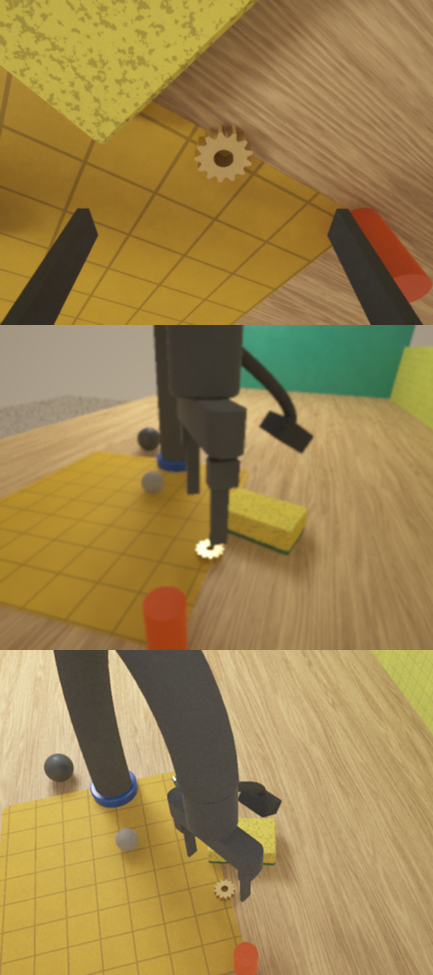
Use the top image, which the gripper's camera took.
the cylinder seen at (393, 254) left or right of hand	right
hand lateral shift for the gear seen at (228, 162)	right by 0.4 in
the cylinder seen at (393, 254) depth	6.1 in
gripper approach offset of the gear seen at (228, 162)	1.9 in
